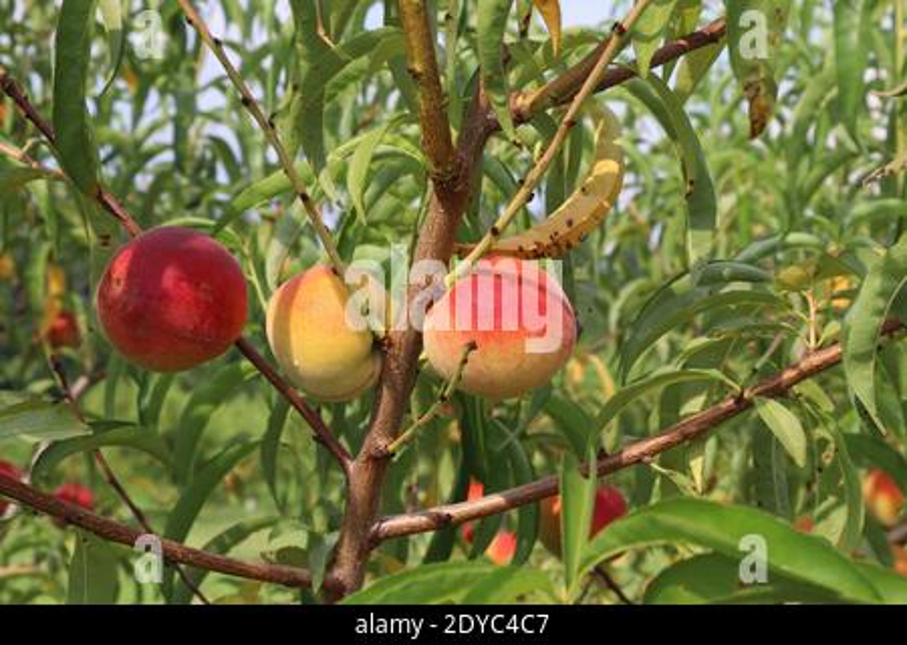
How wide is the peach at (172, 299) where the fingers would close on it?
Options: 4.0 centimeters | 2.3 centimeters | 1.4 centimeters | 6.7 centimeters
6.7 centimeters
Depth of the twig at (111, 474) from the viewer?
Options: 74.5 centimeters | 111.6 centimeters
111.6 centimeters
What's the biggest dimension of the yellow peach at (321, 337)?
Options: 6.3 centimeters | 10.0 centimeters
6.3 centimeters
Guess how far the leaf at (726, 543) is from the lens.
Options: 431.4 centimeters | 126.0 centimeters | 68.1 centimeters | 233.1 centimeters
68.1 centimeters
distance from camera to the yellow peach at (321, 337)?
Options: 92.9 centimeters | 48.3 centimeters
92.9 centimeters
